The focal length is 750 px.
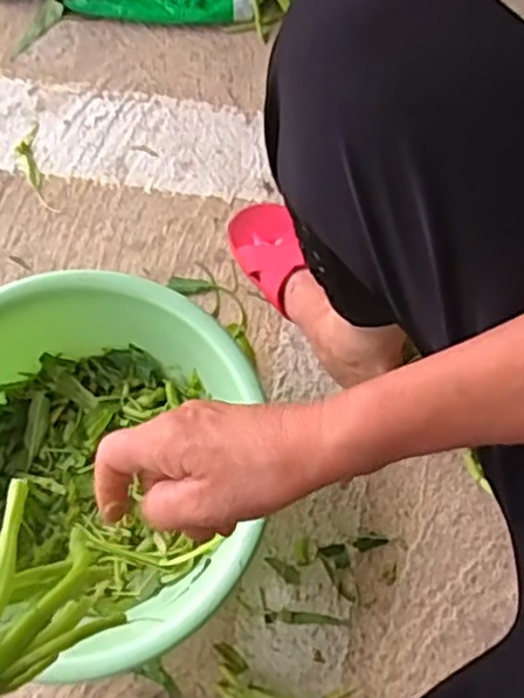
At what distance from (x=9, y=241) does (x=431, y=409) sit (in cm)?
62.9

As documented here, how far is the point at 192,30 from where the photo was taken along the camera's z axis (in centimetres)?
90.0

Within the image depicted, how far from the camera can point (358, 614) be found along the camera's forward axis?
0.724 m

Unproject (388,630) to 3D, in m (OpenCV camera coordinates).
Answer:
(0.123, 0.272, 0.717)

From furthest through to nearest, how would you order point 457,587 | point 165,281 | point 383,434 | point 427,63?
point 165,281, point 457,587, point 427,63, point 383,434

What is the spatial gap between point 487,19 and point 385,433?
216mm

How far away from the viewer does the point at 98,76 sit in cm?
88.3

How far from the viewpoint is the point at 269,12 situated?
894 mm

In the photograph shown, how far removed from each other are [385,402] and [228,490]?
0.083 metres

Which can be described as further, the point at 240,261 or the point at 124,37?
the point at 124,37

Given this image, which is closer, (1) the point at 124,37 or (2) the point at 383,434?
(2) the point at 383,434

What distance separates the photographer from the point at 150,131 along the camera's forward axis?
0.862 m

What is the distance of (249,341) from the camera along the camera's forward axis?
794mm

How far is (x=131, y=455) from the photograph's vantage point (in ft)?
1.214

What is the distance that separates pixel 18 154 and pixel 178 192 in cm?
18.7

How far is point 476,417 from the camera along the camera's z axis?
13.03 inches

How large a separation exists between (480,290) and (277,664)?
18.79 inches

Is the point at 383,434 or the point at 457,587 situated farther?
the point at 457,587

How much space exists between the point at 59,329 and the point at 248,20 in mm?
437

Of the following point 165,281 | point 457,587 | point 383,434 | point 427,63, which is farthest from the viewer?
point 165,281

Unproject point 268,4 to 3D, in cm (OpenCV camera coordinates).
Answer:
(0.8, -40.5, 89.0)

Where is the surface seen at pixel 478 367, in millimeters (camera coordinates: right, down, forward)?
(95, 8, 326)

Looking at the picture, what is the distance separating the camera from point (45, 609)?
0.332 metres
